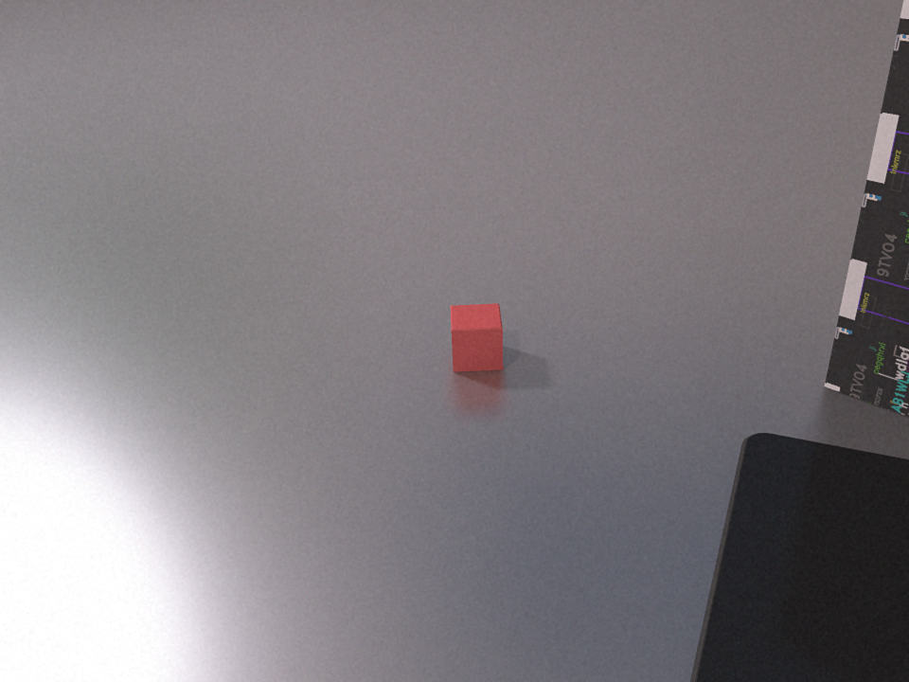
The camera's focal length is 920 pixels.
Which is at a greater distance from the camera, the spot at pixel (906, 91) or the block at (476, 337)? The block at (476, 337).
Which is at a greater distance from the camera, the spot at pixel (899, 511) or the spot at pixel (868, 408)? The spot at pixel (868, 408).
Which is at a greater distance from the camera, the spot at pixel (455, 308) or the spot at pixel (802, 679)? The spot at pixel (455, 308).
